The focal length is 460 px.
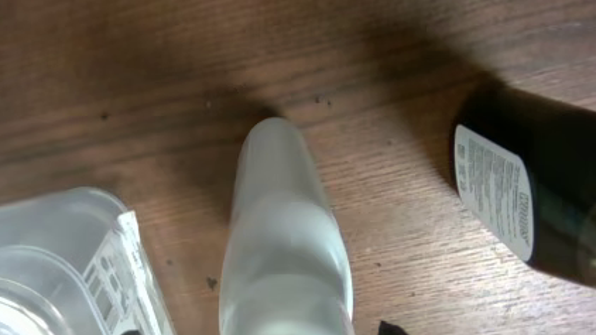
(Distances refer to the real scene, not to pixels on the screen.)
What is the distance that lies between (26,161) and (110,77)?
55 millimetres

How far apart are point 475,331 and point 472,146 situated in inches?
4.24

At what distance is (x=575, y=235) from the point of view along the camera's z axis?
4.90 inches

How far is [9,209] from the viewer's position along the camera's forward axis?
0.627ft

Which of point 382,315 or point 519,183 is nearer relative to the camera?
point 519,183

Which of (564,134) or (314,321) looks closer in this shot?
(314,321)

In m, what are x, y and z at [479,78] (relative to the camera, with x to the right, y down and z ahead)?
(0.070, -0.035, 0.191)

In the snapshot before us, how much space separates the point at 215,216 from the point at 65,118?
76mm

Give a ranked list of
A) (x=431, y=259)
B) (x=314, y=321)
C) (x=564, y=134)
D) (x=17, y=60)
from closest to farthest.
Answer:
(x=314, y=321)
(x=564, y=134)
(x=17, y=60)
(x=431, y=259)

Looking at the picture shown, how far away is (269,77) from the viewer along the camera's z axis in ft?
0.60

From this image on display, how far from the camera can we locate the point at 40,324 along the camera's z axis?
4.15 inches

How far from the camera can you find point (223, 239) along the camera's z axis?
204mm

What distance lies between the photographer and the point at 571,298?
228mm

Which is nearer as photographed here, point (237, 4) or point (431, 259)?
point (237, 4)

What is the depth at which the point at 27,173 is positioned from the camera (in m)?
0.19

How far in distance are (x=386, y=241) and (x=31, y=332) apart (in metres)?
0.15

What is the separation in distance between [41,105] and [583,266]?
0.19 m

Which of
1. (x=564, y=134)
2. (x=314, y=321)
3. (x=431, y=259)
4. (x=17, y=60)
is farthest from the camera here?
(x=431, y=259)

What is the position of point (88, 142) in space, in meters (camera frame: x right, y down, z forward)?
(-0.089, -0.011, 0.185)

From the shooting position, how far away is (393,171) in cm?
20.1

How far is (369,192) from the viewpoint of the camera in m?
0.20

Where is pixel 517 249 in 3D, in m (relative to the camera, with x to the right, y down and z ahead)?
(0.068, 0.026, 0.152)
